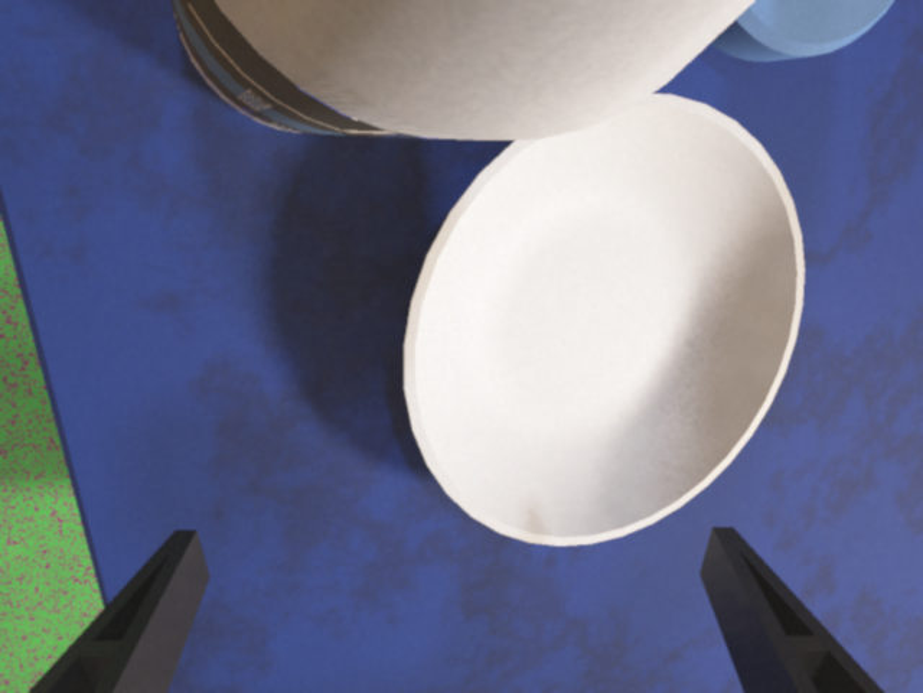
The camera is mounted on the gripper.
Prompt: What's the approach distance from the fingertips to the bowl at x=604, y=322? Reply in plain English.
Response: 4.1 inches or so.

Prompt: How far are the fingers' ends from point x=772, y=539? Reply in plain English.
Response: About 8.9 inches from point x=772, y=539.

Prompt: pointing line of jaws within 1.7 inches of point x=518, y=542
Response: No

Prompt: Determine the left-right offset of the bowl from the fingertips. Reply in plain English.
Response: For the bowl: 1.9 inches to the right.

Prompt: Distance from the end of the fingers to point x=671, y=419, please. Reply in plain English.
Response: Looks like 5.3 inches.

Prompt: would 7.5 inches of forward travel leave the gripper short of point x=518, y=542
Response: No

